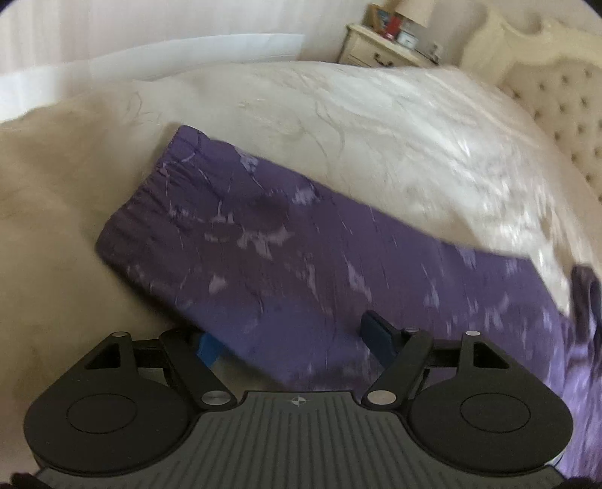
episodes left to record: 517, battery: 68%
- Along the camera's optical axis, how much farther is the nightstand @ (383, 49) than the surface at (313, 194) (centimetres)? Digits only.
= 82.8
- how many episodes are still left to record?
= There are 517 episodes left to record.
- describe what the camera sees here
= A dark gripper is over a bed with a shiny cream cover, where a purple patterned cloth is laid out, with a tufted headboard and a small nightstand in the background.
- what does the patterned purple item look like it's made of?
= thin woven fabric
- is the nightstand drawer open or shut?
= The nightstand drawer is shut.
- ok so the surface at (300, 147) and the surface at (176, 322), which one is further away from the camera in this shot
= surface at (300, 147)
